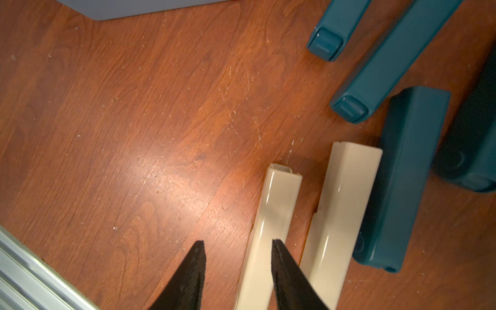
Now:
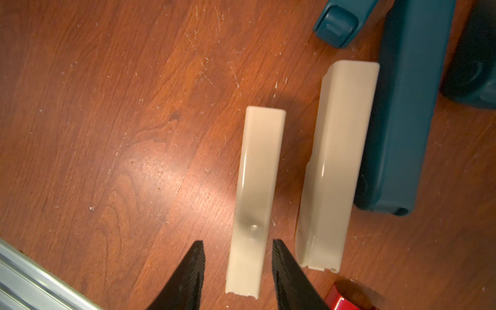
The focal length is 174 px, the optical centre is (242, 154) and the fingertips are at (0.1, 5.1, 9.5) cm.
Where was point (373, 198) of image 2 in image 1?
[368, 254]
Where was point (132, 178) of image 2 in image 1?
[156, 206]
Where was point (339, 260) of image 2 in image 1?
[337, 299]
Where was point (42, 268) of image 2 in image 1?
[61, 277]
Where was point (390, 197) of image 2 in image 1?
[382, 256]
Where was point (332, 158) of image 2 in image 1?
[337, 220]
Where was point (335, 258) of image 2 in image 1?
[334, 297]
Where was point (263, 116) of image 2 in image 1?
[283, 179]
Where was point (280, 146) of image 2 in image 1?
[295, 205]
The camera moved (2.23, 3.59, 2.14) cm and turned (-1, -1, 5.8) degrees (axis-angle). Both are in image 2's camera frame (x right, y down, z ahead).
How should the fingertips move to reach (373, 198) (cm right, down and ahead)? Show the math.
Same point in image 1: (368, 254)
Lens distortion: small, but non-square pixels can throw off triangulation
Depth ~ 11.9 cm
Right of the camera ~ 8.9 cm
Down from the camera ~ 2.8 cm
From the fingertips = (right, down, depth) - fingertips = (8.9, 2.8, 11.9) - (0.1, 5.1, 9.5) = (8.8, -2.3, 2.4) cm
Is that point where the fingertips would close? no
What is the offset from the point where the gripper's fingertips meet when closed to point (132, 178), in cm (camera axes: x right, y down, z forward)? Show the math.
Same point in image 1: (156, 206)
Lens distortion: small
With the camera's turn undone = (156, 206) rotated by (1, 1, -5.8) degrees = (166, 210)
Parallax in x = 166 - 132 = 34 px
Pixels from centre = 166 - 242 = -76 px
Depth = (focal length * move right - pixels from centre * move ahead) / parallax = (174 * 2.23 - (-76) * 2.14) / 34 = (388.02 - (-162.64)) / 34 = 550.66 / 34 = 16.2 cm
Right of the camera = (x - centre x) * depth / focal length = (132 - 242) * 16.2 / 174 = -10.2 cm
Down from the camera = (y - centre y) * depth / focal length = (178 - 154) * 16.2 / 174 = 2.2 cm
From the fingertips = (right, down, depth) - fingertips = (-10.2, 2.2, 16.2) - (0.1, 5.1, 9.5) = (-10.3, -2.9, 6.7) cm
Is that point where the fingertips would close? no
